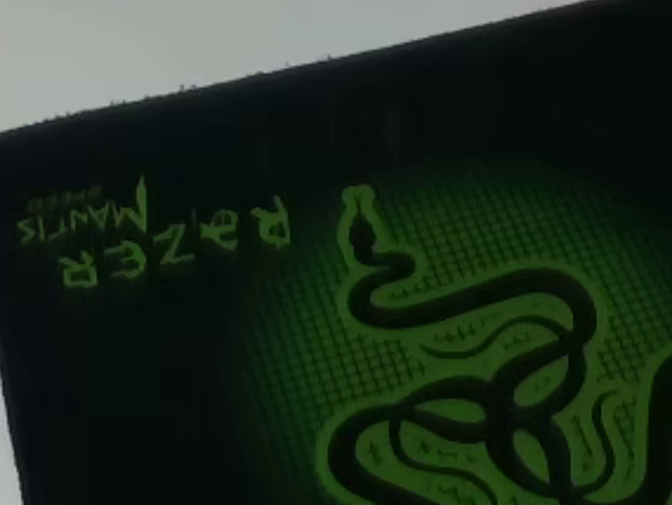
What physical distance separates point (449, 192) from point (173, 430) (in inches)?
4.60

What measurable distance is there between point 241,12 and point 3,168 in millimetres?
99

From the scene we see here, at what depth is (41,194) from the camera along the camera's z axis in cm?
45.1

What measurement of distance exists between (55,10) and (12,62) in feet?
0.086

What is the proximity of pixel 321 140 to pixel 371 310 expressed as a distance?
0.067 m

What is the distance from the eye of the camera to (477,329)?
418 mm

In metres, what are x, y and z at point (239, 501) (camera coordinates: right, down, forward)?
(-0.026, 0.068, 0.386)

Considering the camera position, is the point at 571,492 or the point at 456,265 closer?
the point at 571,492

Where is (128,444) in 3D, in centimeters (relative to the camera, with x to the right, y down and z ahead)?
(-5.8, 5.4, 39.7)

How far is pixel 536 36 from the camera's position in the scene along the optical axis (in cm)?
48.8

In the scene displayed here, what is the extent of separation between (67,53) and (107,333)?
0.115m

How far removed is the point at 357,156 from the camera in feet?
1.501

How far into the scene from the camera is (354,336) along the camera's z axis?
0.417 meters

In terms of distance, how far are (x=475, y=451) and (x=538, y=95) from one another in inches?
5.31

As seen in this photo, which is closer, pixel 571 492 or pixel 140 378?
pixel 571 492

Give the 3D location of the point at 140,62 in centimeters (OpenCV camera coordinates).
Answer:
(-6.5, -6.3, 48.4)

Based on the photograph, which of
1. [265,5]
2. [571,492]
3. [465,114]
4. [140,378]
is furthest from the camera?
[265,5]

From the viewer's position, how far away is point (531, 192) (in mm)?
448

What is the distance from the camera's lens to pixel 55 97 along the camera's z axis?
47.6 cm

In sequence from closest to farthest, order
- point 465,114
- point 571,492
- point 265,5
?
point 571,492 → point 465,114 → point 265,5

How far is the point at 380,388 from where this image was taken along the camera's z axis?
1.333 feet

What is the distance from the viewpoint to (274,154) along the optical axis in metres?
0.459

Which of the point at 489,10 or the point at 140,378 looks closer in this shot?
the point at 140,378
